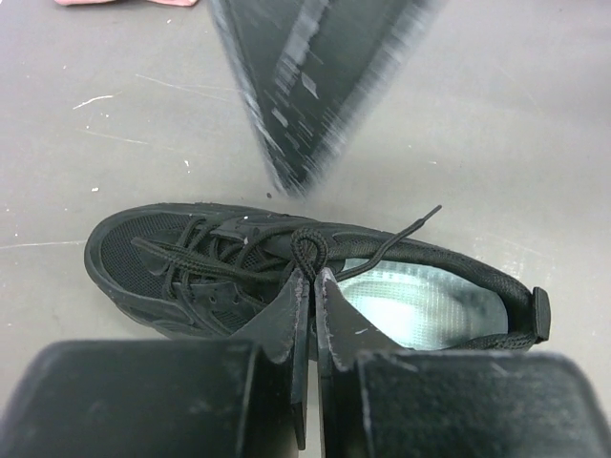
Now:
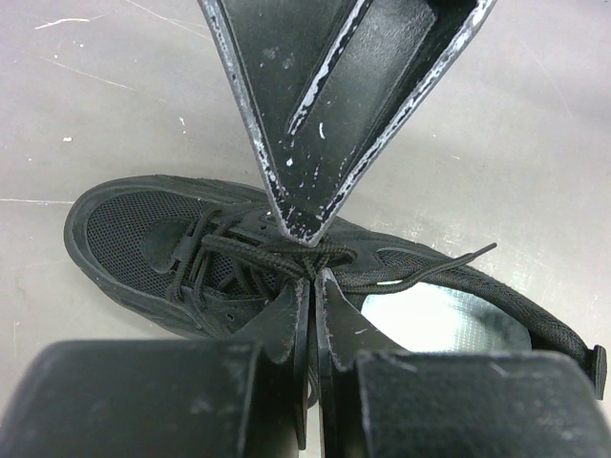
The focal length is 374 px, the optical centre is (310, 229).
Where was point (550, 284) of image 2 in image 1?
[543, 269]
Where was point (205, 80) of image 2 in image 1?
[205, 128]
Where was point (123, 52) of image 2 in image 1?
[139, 115]
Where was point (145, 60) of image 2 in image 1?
[156, 119]
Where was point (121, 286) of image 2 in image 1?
[128, 294]
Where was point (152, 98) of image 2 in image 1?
[162, 148]
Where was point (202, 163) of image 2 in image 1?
[205, 195]
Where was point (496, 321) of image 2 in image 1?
[473, 297]
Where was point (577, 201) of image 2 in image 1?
[559, 187]
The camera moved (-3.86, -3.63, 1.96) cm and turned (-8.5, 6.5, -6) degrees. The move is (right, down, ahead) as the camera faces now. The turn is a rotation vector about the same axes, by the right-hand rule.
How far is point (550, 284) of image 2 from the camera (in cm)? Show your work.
Match in image 1: (543, 269)
Lens distortion: small
With the camera's turn undone = (543, 269) rotated by (8.5, -6.5, 6) degrees = (484, 233)
Shift in x = 484 − 550 = -66 px
Pixels from centre = 484 − 310 = 174 px
Depth = (focal length × move right − pixels from centre × move ahead) / shift = (374 × (-3.86) − 174 × 1.96) / (-66) = (-1443.64 − 341.04) / (-66) = -1784.68 / (-66) = 27.0 cm
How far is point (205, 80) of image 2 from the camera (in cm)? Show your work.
Match in image 1: (205, 128)
Lens distortion: small
With the camera's turn undone = (205, 128) rotated by (8.5, -6.5, 6) degrees = (165, 46)
Shift in x = 165 − 205 = -40 px
Pixels from centre = 165 − 310 = -145 px
Depth = (focal length × move right − pixels from centre × move ahead) / shift = (374 × (-3.86) − (-145) × 1.96) / (-40) = (-1443.64 − (-284.2)) / (-40) = -1159.44 / (-40) = 29.0 cm
